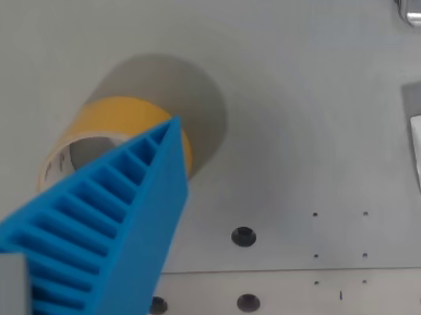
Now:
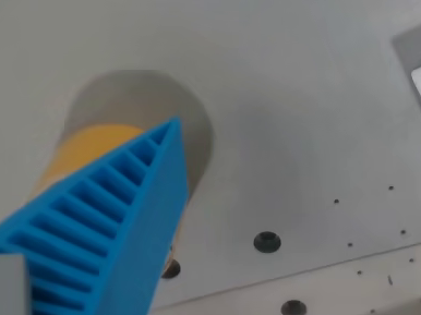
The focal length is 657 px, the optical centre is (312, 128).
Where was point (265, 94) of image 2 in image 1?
[280, 105]
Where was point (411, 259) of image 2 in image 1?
[364, 281]
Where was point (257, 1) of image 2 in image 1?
[297, 25]
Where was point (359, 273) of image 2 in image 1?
[316, 283]
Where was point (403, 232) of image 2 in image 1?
[364, 255]
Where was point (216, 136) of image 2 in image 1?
[226, 132]
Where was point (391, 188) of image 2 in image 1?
[365, 213]
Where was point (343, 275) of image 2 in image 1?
[301, 281]
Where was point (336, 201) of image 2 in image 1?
[314, 214]
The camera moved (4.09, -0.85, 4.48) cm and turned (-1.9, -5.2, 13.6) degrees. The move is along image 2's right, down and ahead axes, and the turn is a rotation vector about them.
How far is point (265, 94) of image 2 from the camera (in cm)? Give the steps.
Match in image 1: (280, 105)
Lens distortion: small
Without the rotation = (280, 105) rotated by (1.9, 5.2, -13.6) degrees = (332, 84)
Shift in x = 332 - 265 = 67 px
Pixels from centre = 332 - 312 = 20 px
Depth = (focal length * move right - pixels from centre * move ahead) / shift = (657 * 4.09 - 20 * 4.48) / 67 = (2687.13 - 89.6) / 67 = 2597.53 / 67 = 38.8 cm
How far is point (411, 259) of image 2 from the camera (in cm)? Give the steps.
Match in image 1: (364, 281)
Lens distortion: small
Without the rotation = (364, 281) rotated by (1.9, 5.2, -13.6) degrees = (456, 237)
Shift in x = 456 - 411 = 45 px
Pixels from centre = 456 - 312 = 144 px
Depth = (focal length * move right - pixels from centre * move ahead) / shift = (657 * 4.09 - 144 * 4.48) / 45 = (2687.13 - 645.12) / 45 = 2042.01 / 45 = 45.4 cm
